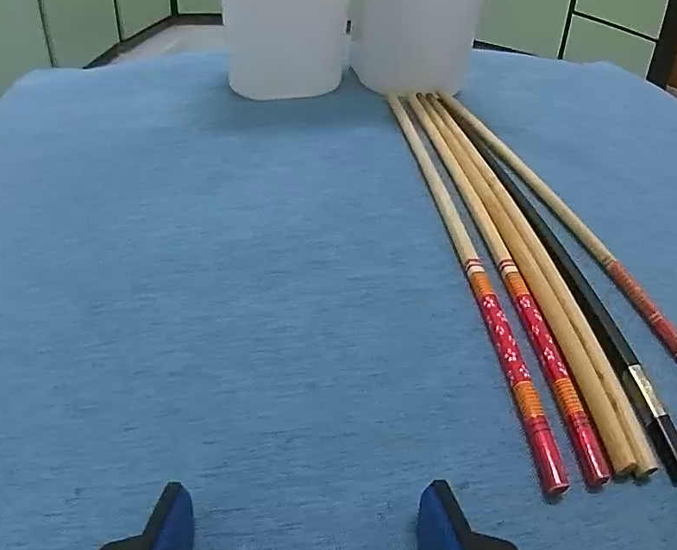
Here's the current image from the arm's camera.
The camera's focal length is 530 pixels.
Q1. Quick one: depth of the blue cloth at pixel (x=132, y=304)?
A1. 16.5 centimetres

Q2. Pick the farther one: point (x=390, y=189) or point (x=138, y=287).
A2. point (x=390, y=189)

Q3. Please determine whether point (x=589, y=36) is closer to the camera than point (x=26, y=171). Reply YES or NO.
A3. NO

Q4. Point (x=330, y=497) closer than 9 centimetres to the lens? Reply YES or NO.
A4. NO

Q5. quick check: point (x=205, y=445) or point (x=115, y=21) closer to cam?
A5. point (x=205, y=445)

